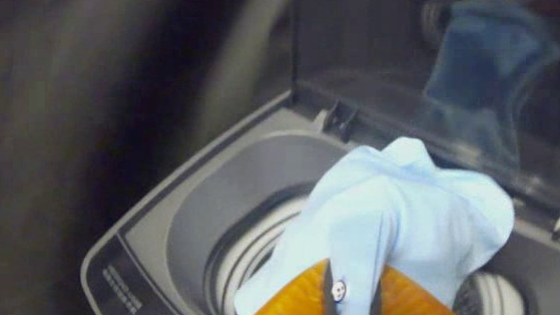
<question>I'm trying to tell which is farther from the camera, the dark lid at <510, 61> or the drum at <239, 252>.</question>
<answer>drum</answer>
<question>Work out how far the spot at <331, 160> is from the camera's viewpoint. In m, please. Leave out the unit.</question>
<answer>0.260</answer>
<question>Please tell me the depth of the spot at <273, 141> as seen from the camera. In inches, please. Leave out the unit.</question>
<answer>10.8</answer>
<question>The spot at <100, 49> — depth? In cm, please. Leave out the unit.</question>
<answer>27.8</answer>
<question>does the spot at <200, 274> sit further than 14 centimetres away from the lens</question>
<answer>yes</answer>
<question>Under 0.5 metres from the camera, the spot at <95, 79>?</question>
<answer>yes</answer>
